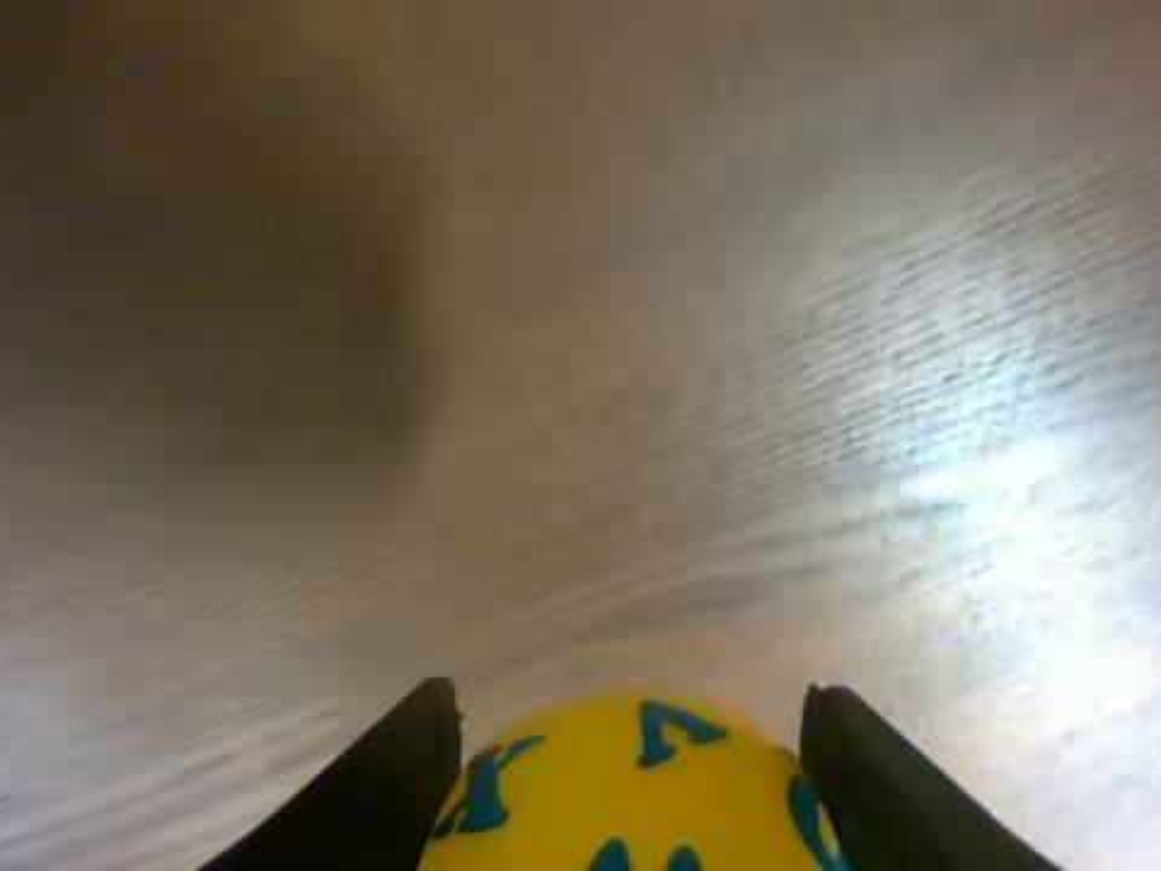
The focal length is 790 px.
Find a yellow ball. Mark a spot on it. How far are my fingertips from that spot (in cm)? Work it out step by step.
Where the fingertips would meet: pixel (639, 721), depth ≈ 9.5 cm
Yellow ball: pixel (630, 782), depth ≈ 8.0 cm
Forward = object depth - fingertip depth = 8.0 - 9.5 = -1.5 cm
Right of the fingertips ≈ -0.1 cm
Down from the fingertips ≈ 0.1 cm
Total distance = sqrt(forward^2 + right^2 + down^2) = sqrt((-1.5)^2 + (-0.1)^2 + 0.1^2) = 1.5 cm
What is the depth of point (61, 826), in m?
0.18
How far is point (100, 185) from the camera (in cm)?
11.8
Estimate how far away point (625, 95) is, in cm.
12.4
